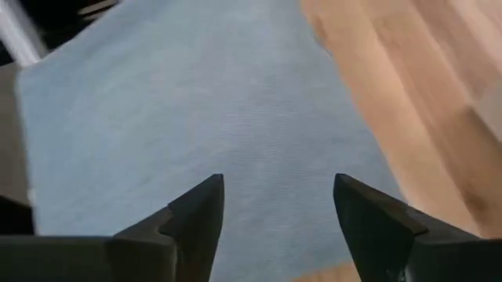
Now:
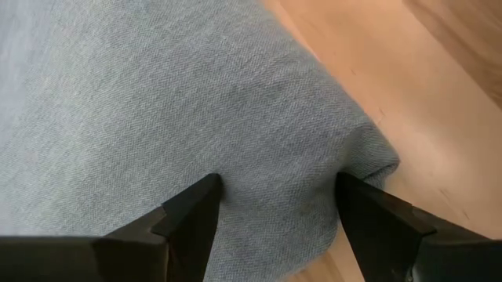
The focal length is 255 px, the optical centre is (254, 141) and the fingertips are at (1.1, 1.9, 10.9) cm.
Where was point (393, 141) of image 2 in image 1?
[399, 186]
